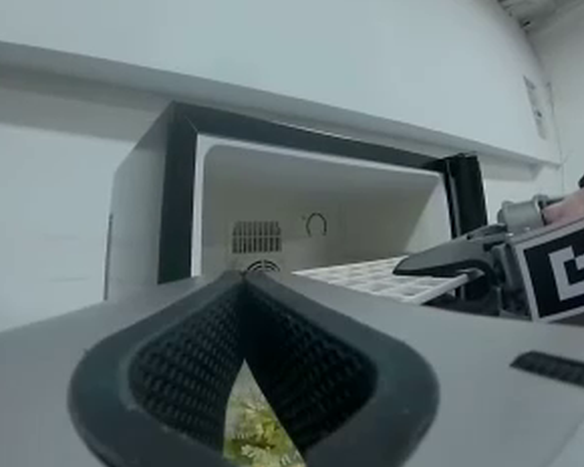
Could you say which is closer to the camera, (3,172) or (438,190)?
(438,190)

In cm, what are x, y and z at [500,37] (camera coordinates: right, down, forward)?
(177.8, -141.0, 191.5)

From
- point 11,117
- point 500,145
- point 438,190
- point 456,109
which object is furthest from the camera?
point 500,145

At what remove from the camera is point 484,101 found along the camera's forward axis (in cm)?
156.3

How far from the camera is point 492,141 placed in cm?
157.5

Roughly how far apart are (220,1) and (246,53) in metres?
0.189

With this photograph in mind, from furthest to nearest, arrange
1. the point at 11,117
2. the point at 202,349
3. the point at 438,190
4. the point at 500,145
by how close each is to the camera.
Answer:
the point at 500,145 > the point at 11,117 > the point at 438,190 > the point at 202,349

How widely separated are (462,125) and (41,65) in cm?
172.1

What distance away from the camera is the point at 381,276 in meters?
0.290

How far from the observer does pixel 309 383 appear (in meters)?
0.089

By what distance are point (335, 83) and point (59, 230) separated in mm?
919

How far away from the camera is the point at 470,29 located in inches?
62.44

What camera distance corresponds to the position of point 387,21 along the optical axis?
1.096 meters

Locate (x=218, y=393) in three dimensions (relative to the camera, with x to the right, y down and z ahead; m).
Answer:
(-0.023, 0.055, 0.102)

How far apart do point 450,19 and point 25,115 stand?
6.978 ft

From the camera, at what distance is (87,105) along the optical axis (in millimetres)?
620

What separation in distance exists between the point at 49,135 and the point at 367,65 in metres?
1.077

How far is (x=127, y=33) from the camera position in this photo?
0.558 meters

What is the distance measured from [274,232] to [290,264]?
0.061m

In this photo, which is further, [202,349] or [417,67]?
[417,67]

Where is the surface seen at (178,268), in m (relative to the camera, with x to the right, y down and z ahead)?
(-0.070, 0.025, 0.189)

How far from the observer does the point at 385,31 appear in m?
1.085

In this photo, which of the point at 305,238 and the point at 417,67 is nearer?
the point at 305,238
